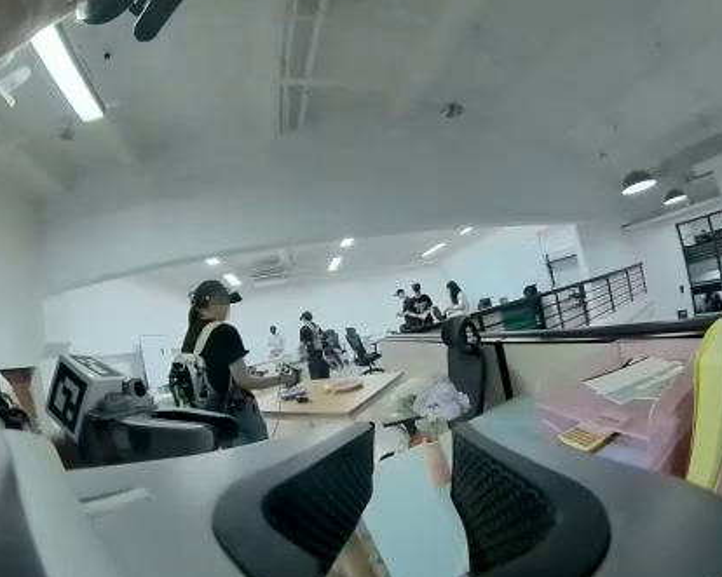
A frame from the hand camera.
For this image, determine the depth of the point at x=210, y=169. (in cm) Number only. 248.8
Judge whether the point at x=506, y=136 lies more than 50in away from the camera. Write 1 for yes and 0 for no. 1
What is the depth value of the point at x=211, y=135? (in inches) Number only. 98.9
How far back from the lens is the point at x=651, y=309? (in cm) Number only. 388.9
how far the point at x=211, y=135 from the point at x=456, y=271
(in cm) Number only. 515.2
